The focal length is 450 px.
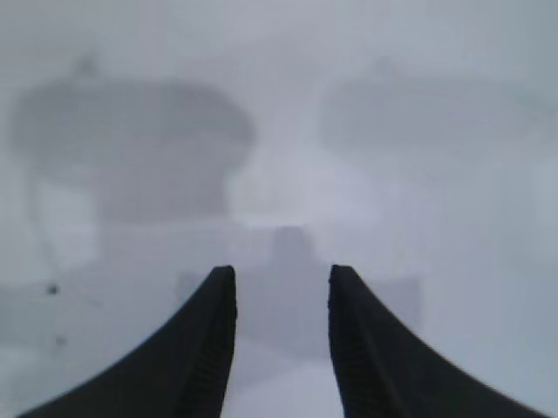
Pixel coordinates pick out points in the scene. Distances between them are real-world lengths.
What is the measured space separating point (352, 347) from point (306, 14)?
161 millimetres

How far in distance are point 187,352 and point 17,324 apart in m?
0.191

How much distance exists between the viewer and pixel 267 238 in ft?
0.702

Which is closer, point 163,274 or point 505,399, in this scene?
point 505,399

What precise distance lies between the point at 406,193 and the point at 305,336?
0.271 ft

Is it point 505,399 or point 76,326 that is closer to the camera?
point 505,399

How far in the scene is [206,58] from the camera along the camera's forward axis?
0.693 ft

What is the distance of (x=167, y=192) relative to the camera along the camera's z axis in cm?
21.6

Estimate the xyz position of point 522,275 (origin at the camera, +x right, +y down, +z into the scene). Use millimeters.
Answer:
(108, 35, 205)

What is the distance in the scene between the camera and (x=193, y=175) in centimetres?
21.5

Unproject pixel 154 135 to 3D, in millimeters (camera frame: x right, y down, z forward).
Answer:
(-62, -30, 215)

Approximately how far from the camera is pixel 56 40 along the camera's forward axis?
216mm

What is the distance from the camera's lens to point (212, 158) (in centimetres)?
21.4

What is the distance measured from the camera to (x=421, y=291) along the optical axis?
0.209 metres

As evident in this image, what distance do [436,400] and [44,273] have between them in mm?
212

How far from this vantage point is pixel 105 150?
0.714ft

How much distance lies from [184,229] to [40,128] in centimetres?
8.5

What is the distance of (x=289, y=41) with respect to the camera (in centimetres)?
20.8

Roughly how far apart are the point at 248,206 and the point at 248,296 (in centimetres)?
4.3

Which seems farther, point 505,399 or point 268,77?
point 268,77

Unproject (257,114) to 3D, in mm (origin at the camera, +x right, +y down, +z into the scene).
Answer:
(-13, -39, 211)
